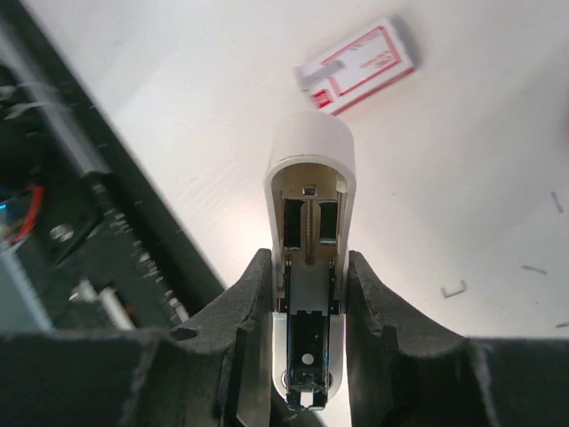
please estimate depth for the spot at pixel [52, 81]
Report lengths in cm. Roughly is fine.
About 37 cm from the camera.

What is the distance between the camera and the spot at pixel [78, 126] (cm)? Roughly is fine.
The camera is 35 cm from the spot at pixel [78, 126].

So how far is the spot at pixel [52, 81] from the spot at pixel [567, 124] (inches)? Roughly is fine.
Straight line: 16 in.

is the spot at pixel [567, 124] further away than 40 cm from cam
no

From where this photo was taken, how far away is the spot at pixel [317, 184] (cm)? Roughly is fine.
I'd say 10 cm.

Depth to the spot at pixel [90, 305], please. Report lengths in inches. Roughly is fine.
13 in.

